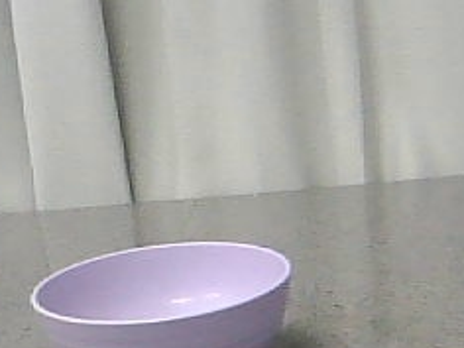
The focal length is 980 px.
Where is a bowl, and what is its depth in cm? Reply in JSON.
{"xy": [164, 321], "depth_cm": 44.3}
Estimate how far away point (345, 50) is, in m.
0.935
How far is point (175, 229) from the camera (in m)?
0.857
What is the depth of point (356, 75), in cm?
94.1
